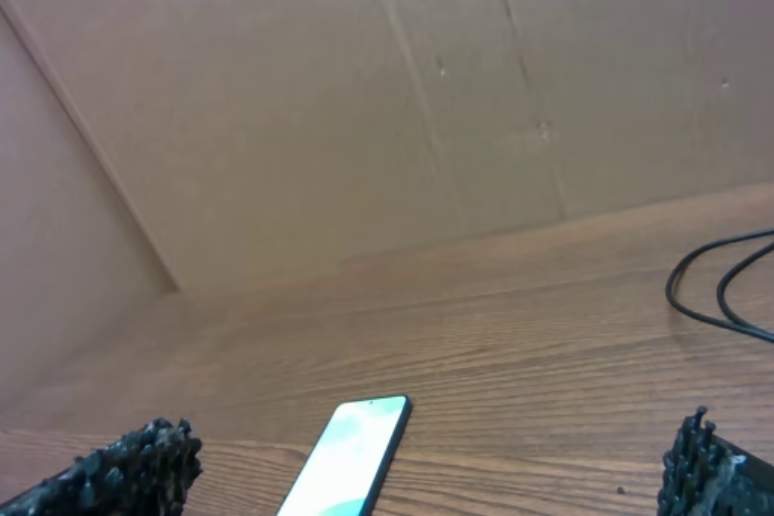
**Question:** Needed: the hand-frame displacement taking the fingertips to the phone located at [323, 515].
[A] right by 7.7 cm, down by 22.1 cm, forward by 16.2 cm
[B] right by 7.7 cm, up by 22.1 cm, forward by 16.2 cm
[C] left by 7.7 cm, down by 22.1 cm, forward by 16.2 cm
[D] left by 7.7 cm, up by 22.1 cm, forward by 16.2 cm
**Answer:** C

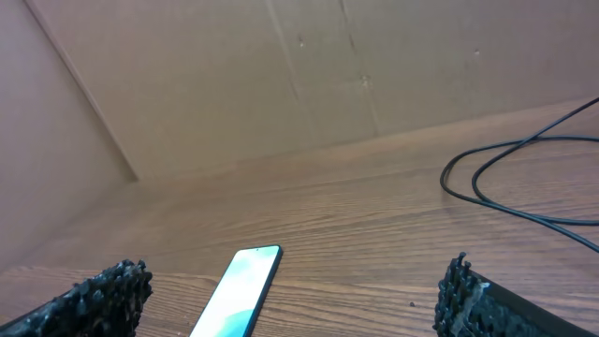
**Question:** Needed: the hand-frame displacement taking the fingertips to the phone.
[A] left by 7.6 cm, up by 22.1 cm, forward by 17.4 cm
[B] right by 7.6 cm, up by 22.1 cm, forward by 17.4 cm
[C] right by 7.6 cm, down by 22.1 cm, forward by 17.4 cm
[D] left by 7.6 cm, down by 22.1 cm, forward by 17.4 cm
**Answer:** D

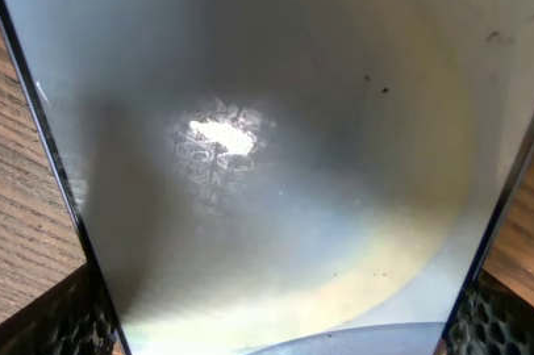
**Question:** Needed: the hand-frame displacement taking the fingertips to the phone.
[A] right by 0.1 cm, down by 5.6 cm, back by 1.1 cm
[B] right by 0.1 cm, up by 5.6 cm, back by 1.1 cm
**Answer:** B

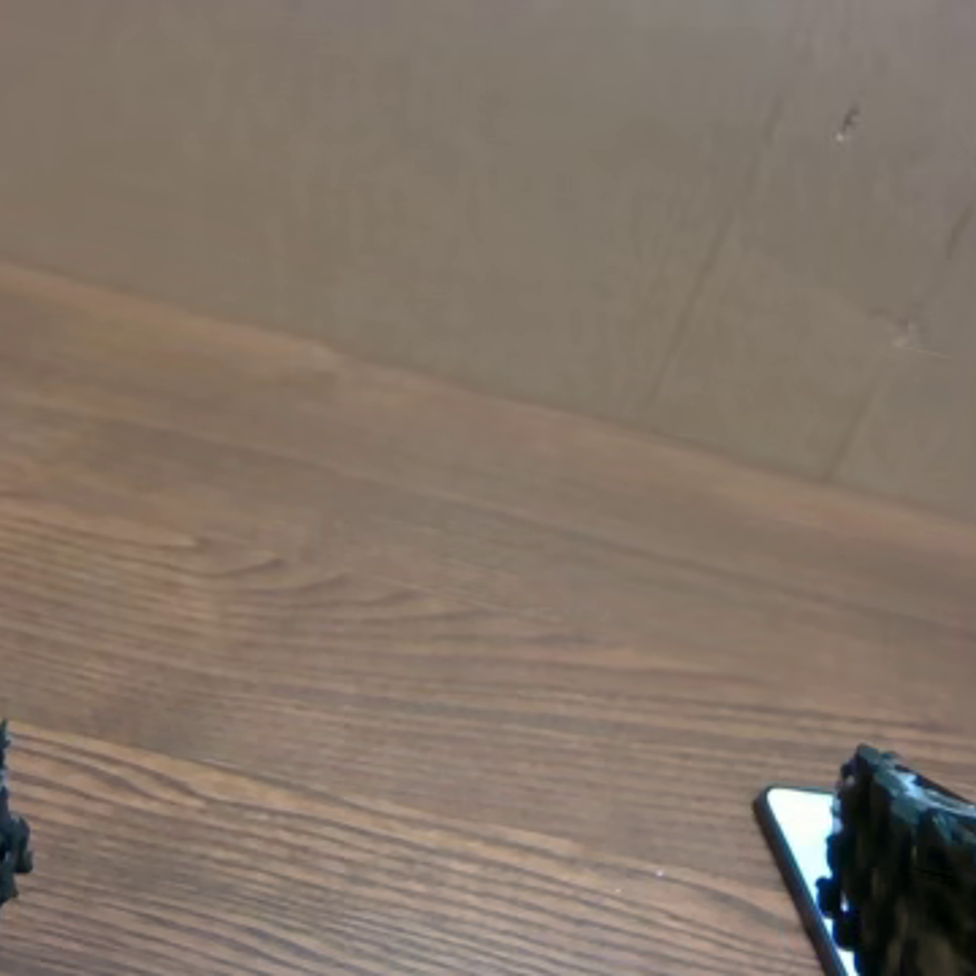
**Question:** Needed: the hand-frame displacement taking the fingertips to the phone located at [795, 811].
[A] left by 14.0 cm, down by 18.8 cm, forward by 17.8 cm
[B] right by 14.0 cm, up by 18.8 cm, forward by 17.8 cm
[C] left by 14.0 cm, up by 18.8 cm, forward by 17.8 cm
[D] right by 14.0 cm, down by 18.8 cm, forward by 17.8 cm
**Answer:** D

